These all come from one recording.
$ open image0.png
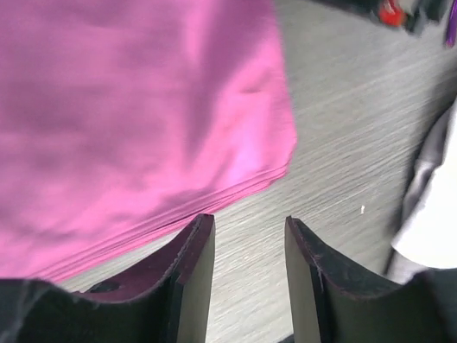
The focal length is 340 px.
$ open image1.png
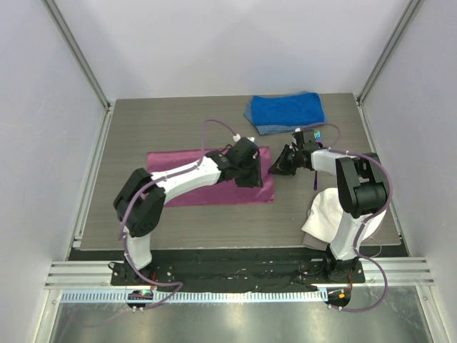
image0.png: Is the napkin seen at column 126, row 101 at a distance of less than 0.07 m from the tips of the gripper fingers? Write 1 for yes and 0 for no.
0

